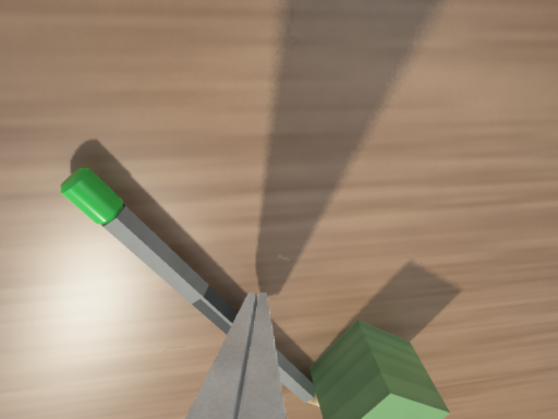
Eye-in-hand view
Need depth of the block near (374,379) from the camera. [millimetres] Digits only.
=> 114
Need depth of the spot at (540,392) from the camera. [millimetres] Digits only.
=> 180
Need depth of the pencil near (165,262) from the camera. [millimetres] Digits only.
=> 96
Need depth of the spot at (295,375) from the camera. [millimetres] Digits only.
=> 131
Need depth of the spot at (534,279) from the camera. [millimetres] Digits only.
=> 136
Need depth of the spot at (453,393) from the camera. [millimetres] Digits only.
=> 167
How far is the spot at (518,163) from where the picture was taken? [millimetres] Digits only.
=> 108
